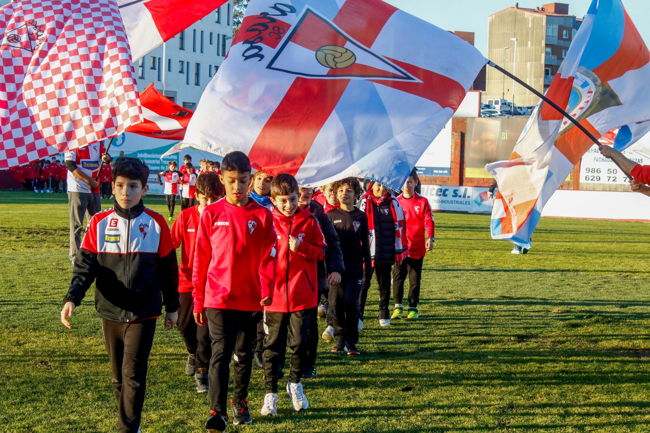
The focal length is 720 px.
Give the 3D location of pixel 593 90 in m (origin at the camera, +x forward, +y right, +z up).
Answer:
(6.14, 2.30, 1.08)

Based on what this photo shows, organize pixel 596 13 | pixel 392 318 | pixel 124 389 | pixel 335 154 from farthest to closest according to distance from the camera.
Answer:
pixel 392 318 → pixel 596 13 → pixel 335 154 → pixel 124 389

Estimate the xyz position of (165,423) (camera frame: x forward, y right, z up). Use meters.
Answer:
(4.79, -1.06, -1.38)

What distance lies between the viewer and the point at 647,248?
718 inches

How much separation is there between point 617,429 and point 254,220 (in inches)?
111

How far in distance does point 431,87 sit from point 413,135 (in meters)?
0.49

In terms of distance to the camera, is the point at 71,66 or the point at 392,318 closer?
the point at 71,66

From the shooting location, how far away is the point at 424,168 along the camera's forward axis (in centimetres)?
3847

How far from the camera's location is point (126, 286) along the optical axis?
4.29 meters

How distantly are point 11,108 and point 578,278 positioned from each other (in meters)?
10.2

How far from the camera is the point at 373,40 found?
18.4ft

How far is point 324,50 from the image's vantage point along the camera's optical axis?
18.2ft

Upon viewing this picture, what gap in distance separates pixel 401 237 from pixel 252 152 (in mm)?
3471

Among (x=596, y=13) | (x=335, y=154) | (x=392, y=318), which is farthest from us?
(x=392, y=318)

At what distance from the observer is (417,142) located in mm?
5129

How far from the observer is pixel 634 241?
2011 cm

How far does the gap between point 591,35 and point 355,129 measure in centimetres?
227

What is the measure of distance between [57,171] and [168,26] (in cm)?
3565

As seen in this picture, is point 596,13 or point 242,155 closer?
point 242,155

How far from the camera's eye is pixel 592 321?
8.63 m

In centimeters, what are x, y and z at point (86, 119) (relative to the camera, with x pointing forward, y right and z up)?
(499, -166, 68)

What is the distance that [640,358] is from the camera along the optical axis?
6867mm
